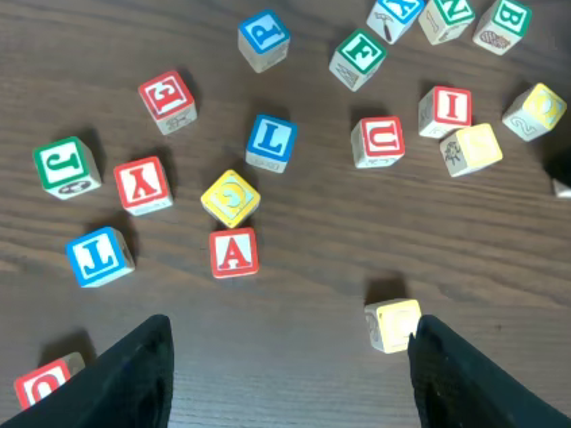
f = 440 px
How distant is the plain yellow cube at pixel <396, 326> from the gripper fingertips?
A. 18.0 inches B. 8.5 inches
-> B
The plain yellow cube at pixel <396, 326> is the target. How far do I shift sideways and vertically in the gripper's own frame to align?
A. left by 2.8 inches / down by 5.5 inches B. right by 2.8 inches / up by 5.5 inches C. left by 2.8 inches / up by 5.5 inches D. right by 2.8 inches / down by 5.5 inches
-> D
